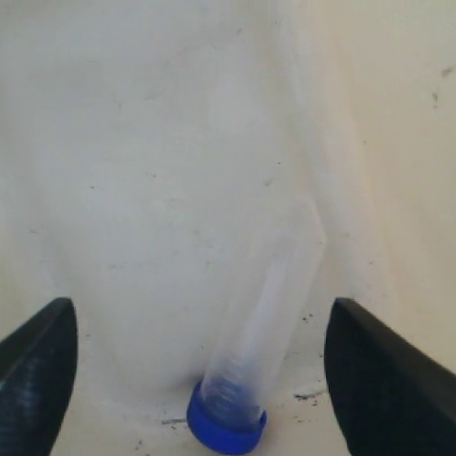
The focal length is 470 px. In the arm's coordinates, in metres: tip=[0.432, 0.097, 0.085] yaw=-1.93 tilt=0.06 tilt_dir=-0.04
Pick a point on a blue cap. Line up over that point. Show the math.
Blue cap: pixel (228, 427)
Going straight down, the gripper lands at: (205, 231)
Offset right in the image ≈ 0.012 m
Offset up in the image ≈ -0.079 m
Image right, in the arm's axes = (cos(yaw), sin(yaw)) = (cos(-1.93), sin(-1.93)) = (-0.352, -0.936)
Image up, in the arm's axes = (-sin(yaw), cos(yaw)) = (0.936, -0.352)
Move = offset right × image right + offset up × image up = 0.012 × (-0.352, -0.936) + (-0.079) × (0.936, -0.352) = (-0.078, 0.017) m
Target = tip + move = (0.432, 0.097) + (-0.078, 0.017) = (0.354, 0.114) m
Length of the move = √((-0.078)² + 0.017²) = 0.080 m
Already lined up (within 0.02 m)? 0.080 ≥ 0.02, so no
